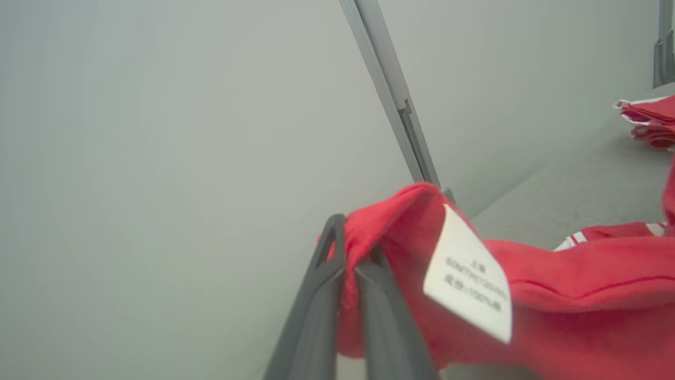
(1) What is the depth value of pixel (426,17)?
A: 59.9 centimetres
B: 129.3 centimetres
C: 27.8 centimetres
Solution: A
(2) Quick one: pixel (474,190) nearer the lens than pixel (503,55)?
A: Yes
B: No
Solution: B
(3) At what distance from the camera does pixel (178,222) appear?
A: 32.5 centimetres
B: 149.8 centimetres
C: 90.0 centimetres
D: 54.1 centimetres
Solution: D
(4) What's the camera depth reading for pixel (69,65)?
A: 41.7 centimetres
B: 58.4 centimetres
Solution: A
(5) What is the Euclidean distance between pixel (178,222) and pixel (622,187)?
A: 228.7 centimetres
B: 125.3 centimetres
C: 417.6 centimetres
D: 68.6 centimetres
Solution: D
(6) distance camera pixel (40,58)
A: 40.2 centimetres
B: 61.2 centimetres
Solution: A
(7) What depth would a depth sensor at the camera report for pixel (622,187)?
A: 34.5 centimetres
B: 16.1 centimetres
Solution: A
